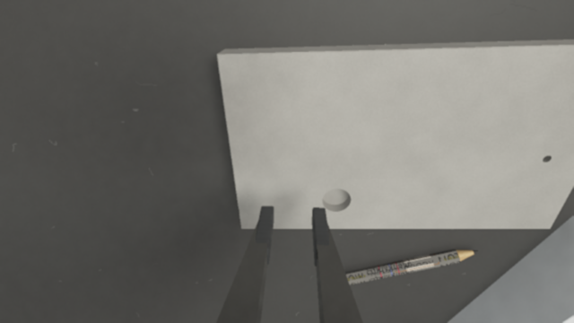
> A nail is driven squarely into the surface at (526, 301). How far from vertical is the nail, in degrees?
90°
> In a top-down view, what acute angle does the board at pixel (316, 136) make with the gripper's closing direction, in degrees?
2°
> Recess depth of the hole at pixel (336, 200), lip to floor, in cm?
0.7 centimetres
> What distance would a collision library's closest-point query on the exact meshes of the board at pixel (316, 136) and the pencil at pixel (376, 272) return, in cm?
3.3 centimetres
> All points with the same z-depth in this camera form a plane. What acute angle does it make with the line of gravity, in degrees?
61°
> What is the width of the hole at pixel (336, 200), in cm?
1.8 centimetres
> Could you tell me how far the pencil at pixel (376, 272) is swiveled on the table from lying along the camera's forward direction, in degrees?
67°
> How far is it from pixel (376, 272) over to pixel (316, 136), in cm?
13.2 centimetres
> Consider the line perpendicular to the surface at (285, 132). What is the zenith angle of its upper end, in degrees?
0°
